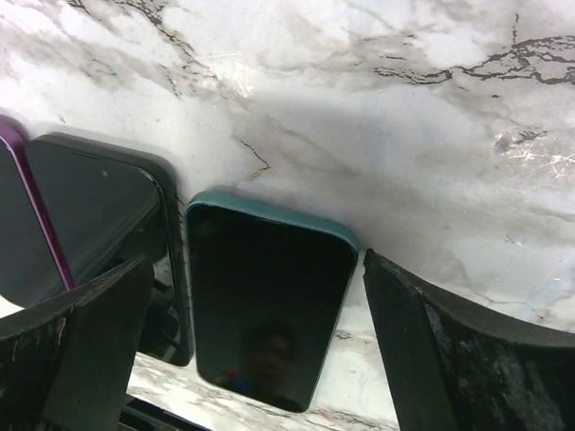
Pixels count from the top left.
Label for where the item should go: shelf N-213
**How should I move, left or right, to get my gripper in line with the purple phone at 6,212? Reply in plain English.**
My answer: left.

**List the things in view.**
In view are a few flat, dark phone-like objects, two dark gripper fingers and a white marbled surface.

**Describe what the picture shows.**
A gripper's two dark fingers are positioned around a flat, glossy black object on a white marbled surface, with other dark, flat objects to the left.

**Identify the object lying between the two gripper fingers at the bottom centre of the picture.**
It is a flat, glossy black object with rounded corners and a teal edge, which looks like a phone.

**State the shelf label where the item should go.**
Shelf N-213

